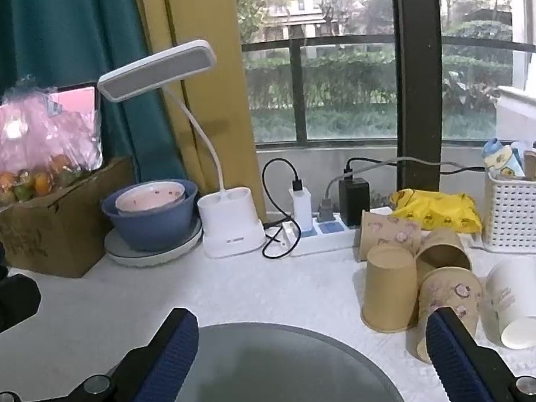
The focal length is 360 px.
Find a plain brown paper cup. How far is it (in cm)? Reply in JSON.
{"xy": [390, 302], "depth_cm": 36.6}
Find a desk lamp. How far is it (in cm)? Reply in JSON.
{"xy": [233, 228], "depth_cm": 57.8}
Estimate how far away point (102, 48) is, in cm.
53.7
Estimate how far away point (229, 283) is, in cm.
48.5
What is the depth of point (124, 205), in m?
0.548
